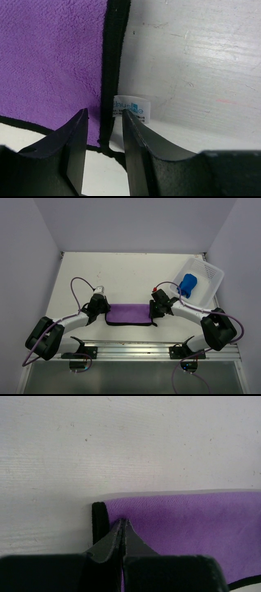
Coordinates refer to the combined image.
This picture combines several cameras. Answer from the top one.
The purple towel at (x=18, y=43) sideways from the fingers: how far? (Unit: centimeters) -> Left by 6.3cm.
If we only count the gripper's forward direction, how far is the purple towel at (x=18, y=43) from the fingertips? (Unit: centimeters) -> About 3.5cm.
Give me the range from the camera to the small white label at (x=134, y=106). (Unit: centimeters) -> About 14.9cm.
Measure the sideways offset of the small white label at (x=134, y=106) from the jaws. (Unit: centimeters) -> Right by 2.3cm.
